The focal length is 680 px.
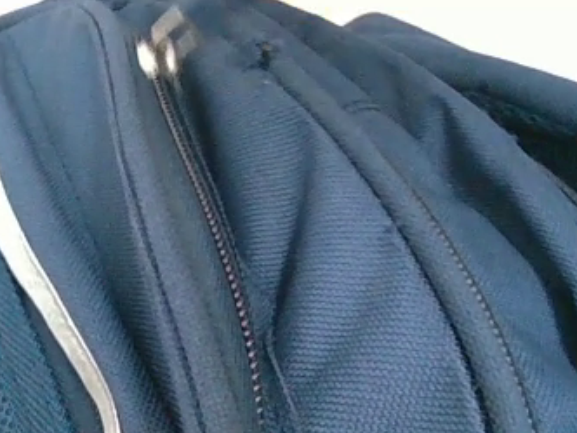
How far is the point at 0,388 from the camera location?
0.405ft

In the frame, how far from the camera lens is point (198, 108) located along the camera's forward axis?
136 mm

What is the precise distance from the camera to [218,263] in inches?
4.32

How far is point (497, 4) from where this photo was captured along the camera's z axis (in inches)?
11.05

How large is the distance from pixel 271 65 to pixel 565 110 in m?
0.071

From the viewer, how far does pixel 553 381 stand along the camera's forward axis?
11.8 cm

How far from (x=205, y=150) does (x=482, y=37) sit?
0.180m

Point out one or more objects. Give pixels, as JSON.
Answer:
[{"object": "metal slider", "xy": [164, 47]}]

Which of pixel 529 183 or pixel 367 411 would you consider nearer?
pixel 367 411

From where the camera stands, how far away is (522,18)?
274mm

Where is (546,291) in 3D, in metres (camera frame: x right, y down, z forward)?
(0.050, 0.015, 0.135)

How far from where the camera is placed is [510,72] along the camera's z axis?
0.564 feet

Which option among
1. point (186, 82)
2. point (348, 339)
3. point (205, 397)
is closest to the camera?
point (205, 397)

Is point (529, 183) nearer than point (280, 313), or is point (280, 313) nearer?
point (280, 313)

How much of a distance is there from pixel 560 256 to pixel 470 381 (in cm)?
4.3

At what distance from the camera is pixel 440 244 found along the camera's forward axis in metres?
0.116

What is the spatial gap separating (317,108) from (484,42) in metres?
0.161

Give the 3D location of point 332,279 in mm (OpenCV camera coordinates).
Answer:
(7, 10, 112)
